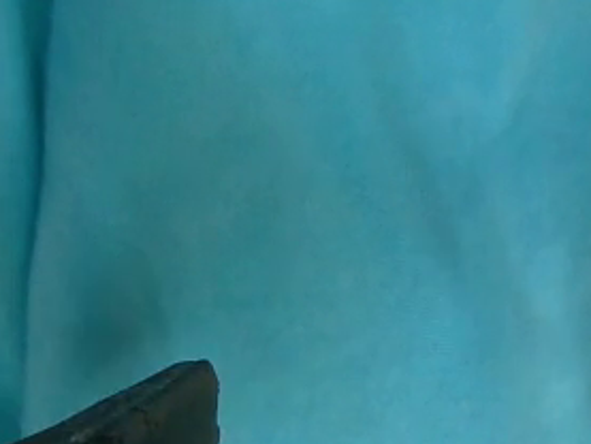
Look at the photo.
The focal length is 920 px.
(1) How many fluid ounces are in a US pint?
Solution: There are 16 US fluid ounces in a US pint.
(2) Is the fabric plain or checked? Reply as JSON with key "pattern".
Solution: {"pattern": "plain"}
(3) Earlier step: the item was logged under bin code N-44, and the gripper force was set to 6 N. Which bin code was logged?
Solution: Bin code N-44
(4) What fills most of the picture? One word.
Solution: Fabric
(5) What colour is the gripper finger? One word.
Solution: Black
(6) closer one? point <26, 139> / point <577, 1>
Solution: Point <26, 139>
